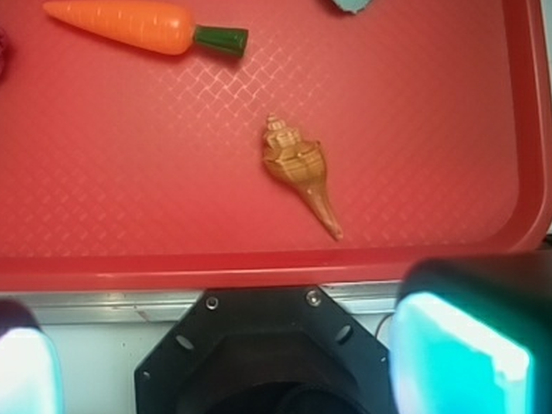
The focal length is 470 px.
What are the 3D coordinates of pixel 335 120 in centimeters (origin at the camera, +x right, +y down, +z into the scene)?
(3.7, -5.3, 29.0)

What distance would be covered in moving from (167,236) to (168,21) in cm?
12.7

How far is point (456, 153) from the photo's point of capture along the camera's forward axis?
0.299m

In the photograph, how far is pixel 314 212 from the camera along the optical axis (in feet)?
0.931

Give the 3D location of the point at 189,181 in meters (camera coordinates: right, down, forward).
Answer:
(-0.052, -0.015, 0.281)

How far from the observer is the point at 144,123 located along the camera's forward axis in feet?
0.906

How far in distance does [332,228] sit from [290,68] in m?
0.101

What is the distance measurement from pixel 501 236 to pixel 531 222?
0.019m

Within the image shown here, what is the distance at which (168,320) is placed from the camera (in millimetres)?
286

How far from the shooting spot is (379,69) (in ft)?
0.957

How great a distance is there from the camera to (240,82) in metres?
0.282

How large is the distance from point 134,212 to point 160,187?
22 millimetres

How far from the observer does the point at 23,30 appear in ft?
0.871

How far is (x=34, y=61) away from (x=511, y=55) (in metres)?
0.303

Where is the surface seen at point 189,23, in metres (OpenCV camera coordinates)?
(-0.049, -0.106, 0.259)

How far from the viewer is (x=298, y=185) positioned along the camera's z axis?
268mm

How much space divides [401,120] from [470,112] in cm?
4.6

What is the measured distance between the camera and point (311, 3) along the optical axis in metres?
0.285
